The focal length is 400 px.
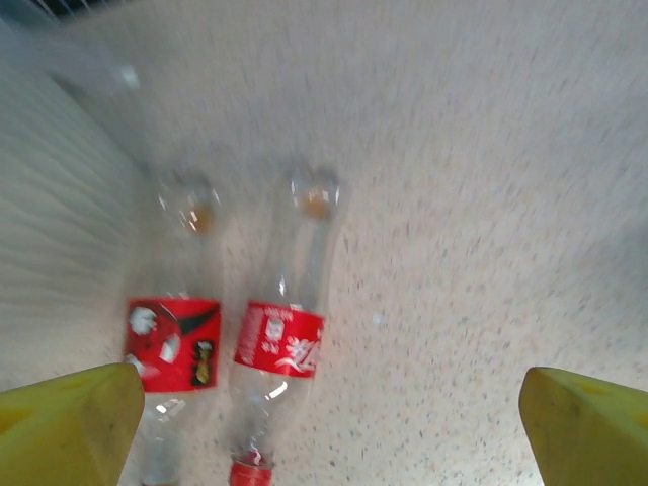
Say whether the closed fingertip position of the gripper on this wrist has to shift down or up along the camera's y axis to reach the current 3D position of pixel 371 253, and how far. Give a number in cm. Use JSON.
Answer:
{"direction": "up", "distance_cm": 2.4}

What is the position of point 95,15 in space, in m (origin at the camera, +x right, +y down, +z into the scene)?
(-0.251, -0.249, 0.428)

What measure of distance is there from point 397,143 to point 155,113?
0.24 meters

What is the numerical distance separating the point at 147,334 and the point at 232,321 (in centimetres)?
8.0

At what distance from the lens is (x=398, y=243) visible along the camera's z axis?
346 mm

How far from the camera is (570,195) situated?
34.6 centimetres

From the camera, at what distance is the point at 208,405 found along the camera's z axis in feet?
1.06

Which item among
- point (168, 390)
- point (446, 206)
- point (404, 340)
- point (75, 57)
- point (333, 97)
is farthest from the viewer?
point (75, 57)

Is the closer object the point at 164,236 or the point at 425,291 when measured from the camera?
the point at 425,291

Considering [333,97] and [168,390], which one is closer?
[168,390]

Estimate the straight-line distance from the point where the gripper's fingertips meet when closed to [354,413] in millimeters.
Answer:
246

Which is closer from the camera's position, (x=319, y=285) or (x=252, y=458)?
(x=252, y=458)

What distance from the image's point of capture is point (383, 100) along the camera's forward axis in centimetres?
38.0

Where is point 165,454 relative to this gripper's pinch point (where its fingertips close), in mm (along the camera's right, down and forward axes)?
(-114, 116, 183)

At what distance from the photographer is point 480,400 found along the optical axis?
1.021ft

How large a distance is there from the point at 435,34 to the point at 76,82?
37.4 centimetres

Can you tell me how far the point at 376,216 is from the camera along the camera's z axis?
35.3 centimetres

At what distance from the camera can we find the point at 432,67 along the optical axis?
385mm

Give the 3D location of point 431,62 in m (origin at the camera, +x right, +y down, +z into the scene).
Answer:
(0.106, -0.178, 0.386)

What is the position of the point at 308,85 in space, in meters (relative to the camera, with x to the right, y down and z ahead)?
(-0.015, -0.155, 0.389)

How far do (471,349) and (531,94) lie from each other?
0.25 metres

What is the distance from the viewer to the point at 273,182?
1.202 feet

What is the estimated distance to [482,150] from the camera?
1.185 ft

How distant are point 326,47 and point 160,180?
0.21 metres

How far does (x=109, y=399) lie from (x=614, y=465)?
94mm

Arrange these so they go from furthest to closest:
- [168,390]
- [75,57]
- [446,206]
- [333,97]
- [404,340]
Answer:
1. [75,57]
2. [333,97]
3. [446,206]
4. [404,340]
5. [168,390]

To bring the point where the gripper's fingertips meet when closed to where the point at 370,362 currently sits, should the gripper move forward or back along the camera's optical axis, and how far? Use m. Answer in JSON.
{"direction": "forward", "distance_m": 0.231}
